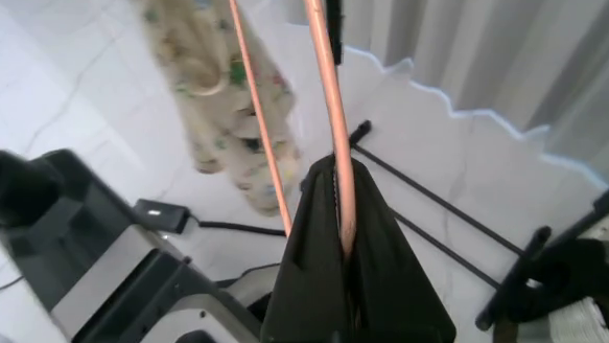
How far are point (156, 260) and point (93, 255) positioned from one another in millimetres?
86

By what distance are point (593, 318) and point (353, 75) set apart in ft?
4.096

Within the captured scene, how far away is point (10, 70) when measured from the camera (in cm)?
179.6

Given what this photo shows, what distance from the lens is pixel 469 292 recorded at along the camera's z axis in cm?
102.5

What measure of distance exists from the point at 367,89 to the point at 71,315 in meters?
1.361

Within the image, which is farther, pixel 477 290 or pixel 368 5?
pixel 368 5

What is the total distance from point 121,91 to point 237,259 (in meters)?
1.076

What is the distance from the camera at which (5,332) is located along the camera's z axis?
41.58 inches

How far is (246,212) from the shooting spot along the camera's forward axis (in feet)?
4.035

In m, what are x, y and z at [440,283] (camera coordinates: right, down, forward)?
(0.426, 0.352, 1.043)

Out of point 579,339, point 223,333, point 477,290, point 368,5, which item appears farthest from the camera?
point 368,5

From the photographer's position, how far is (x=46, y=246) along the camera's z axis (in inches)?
16.99

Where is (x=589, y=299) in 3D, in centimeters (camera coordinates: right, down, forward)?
(49.0, 22.0, 56.3)

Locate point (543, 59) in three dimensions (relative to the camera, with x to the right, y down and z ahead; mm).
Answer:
(766, -360, 1061)

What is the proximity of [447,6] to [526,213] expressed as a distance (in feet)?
2.523

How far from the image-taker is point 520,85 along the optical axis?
3.866 feet

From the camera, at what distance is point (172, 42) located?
37.6 centimetres

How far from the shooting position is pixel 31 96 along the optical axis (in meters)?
1.668

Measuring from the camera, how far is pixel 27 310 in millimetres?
1083

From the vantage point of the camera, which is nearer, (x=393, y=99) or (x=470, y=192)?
(x=470, y=192)

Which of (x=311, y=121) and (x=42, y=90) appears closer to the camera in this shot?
(x=311, y=121)

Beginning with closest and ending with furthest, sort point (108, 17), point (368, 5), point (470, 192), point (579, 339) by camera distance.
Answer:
point (579, 339) < point (470, 192) < point (368, 5) < point (108, 17)

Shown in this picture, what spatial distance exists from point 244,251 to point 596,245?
93.1 cm
